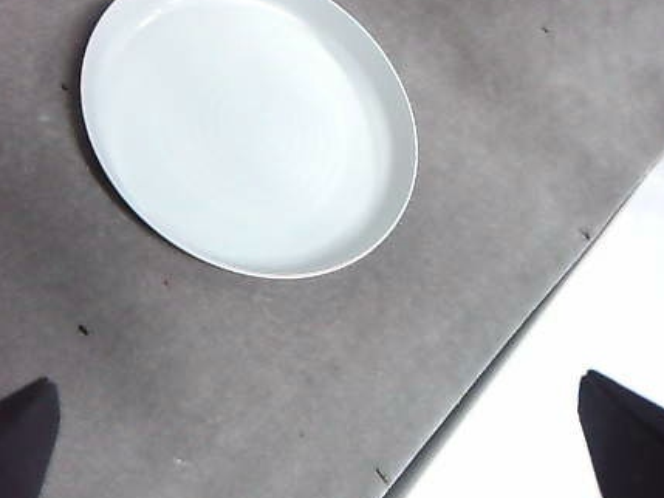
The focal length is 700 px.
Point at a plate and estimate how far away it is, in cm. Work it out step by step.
Location: (249, 115)
Edges: (99, 20), (398, 219)
Apparent span = √((398 − 99)² + (219 − 20)²) = 359 px
Real span ≈ 18.8 cm
Depth = focal length × real span ÷ apparent span = 700 × 18.8 ÷ 359 = 36.7 cm
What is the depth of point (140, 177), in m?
0.35
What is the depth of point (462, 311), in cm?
40.4
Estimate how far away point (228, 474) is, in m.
0.32
